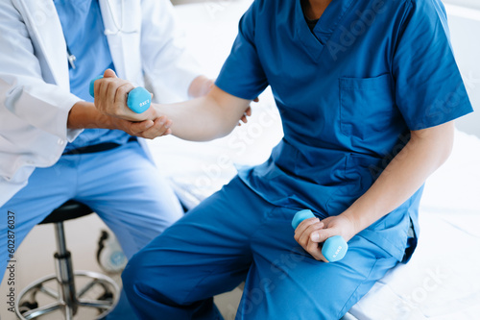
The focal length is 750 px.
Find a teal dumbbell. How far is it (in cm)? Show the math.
Position in the image: (133, 97)
Edges: (90, 84), (150, 103)
Size in pixels = √((150 - 90)² + (103 - 84)²) = 63 px
Actual size ≈ 13.1 cm
Depth = focal length × actual size / size in pixels = 750 × 13.1 / 63 = 156.0 cm
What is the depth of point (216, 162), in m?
2.267
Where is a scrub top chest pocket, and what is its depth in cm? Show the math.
Position in the image: (366, 106)
Edges: (355, 136), (375, 77)
Size in pixels = √((375 - 355)² + (136 - 77)²) = 62 px
Actual size ≈ 13.4 cm
Depth = focal length × actual size / size in pixels = 750 × 13.4 / 62 = 162.1 cm
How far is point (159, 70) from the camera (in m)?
2.186
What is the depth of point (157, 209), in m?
2.042
